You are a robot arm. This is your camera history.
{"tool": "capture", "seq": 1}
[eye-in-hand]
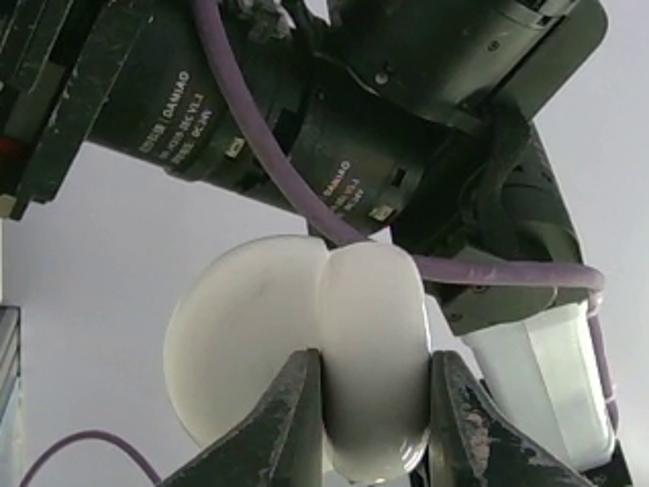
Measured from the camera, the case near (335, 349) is 14.0 cm away.
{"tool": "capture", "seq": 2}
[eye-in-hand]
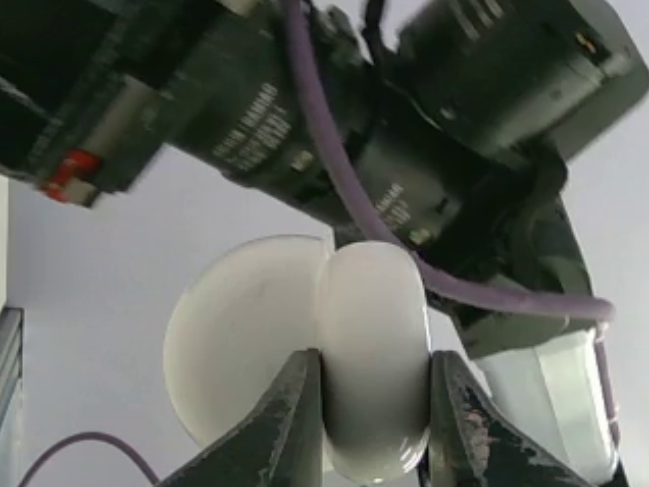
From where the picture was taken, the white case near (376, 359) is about 13.6 cm away.
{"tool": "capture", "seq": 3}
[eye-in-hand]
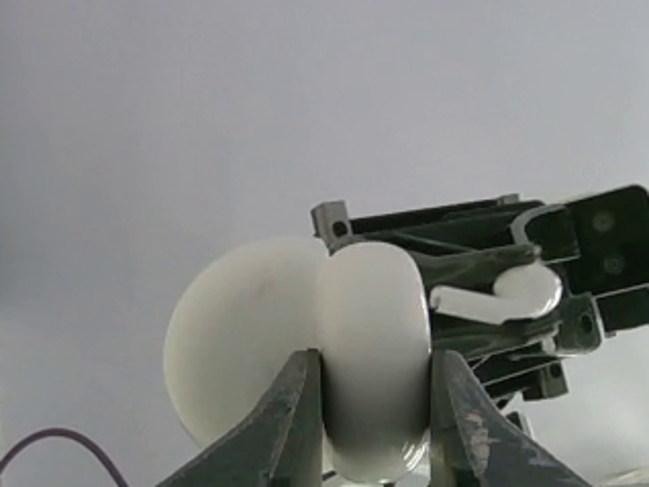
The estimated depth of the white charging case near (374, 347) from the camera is 13.5 cm.
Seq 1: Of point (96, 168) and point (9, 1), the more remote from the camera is point (96, 168).
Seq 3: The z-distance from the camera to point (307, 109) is 76.4 cm.
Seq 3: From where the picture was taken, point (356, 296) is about 13.8 cm away.
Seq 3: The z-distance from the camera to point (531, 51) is 77.7 cm.
